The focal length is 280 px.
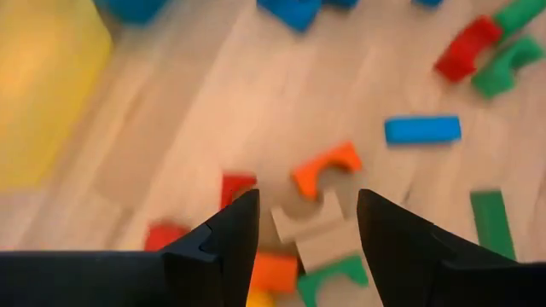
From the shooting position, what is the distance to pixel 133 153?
264 millimetres

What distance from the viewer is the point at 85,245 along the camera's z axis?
25.1 cm

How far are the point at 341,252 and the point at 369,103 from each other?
155 mm

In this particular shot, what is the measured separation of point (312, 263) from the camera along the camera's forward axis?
23.9 cm

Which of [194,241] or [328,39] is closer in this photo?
[194,241]

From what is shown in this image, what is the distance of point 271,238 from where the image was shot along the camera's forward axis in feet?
0.88

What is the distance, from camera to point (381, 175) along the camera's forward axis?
0.932ft

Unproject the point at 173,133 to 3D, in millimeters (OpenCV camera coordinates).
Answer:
(-99, -23, 269)

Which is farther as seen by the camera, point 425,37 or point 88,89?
point 425,37

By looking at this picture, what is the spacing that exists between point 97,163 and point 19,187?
6.1 centimetres

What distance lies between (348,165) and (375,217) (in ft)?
0.58

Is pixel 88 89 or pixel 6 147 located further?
pixel 88 89

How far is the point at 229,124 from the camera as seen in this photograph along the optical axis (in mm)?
275

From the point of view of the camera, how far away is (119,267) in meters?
0.04

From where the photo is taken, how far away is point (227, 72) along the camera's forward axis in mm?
281

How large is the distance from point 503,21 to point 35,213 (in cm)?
50.2

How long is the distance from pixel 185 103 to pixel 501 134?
0.34m

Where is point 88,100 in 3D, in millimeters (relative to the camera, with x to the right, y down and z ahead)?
(-182, -55, 265)

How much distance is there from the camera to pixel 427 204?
285mm

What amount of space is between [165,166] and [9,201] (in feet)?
0.46

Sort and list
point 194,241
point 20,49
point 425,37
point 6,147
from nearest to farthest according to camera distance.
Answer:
point 194,241 → point 6,147 → point 20,49 → point 425,37

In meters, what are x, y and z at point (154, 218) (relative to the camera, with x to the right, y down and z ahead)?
(-0.114, 0.058, 0.259)

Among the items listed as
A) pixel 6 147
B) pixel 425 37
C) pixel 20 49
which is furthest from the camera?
pixel 425 37
